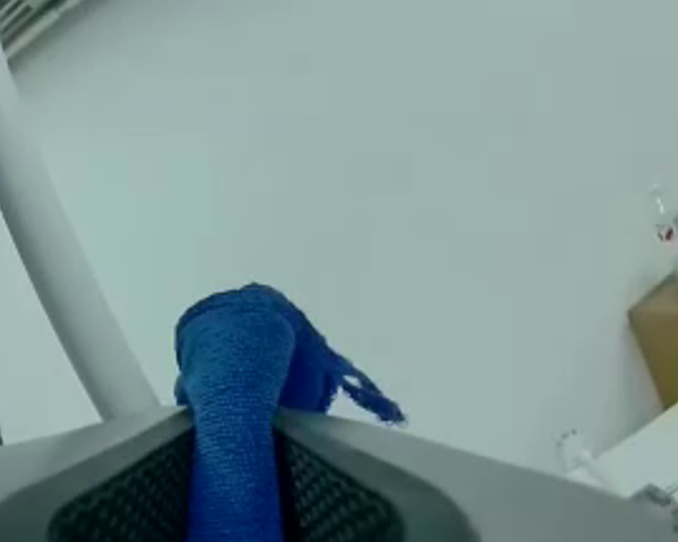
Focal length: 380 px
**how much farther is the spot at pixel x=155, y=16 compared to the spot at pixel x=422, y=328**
17.5 cm.

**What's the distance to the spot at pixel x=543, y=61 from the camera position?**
About 95.6 cm.

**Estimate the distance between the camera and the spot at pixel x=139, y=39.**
109.6 cm or so.

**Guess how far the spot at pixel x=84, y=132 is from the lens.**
Approximately 108.1 cm.

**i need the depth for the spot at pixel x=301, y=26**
Depth: 103.6 cm.

